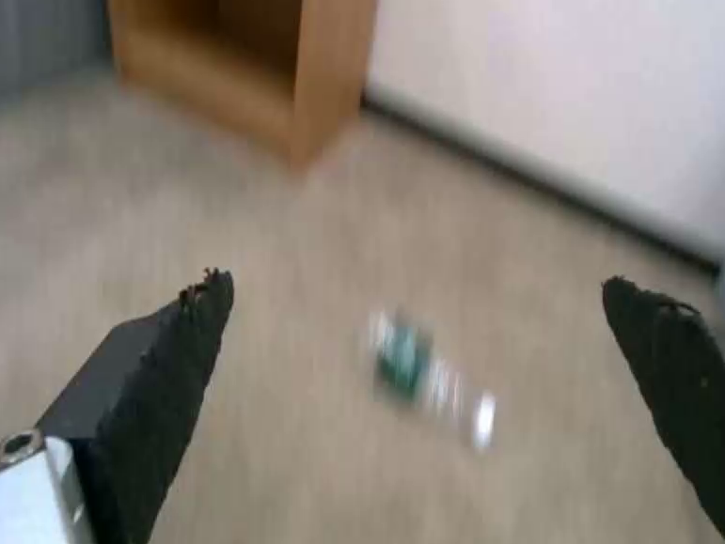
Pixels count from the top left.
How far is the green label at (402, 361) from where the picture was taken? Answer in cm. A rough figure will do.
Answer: 55 centimetres
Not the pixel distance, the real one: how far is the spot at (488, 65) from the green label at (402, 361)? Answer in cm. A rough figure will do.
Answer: 63 centimetres
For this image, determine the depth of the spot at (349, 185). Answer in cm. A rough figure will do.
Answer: 90 centimetres
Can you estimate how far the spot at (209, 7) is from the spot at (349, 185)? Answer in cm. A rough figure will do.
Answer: 50 centimetres
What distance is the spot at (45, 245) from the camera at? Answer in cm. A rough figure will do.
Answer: 63 centimetres
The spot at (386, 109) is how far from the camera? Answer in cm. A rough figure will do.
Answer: 110 centimetres
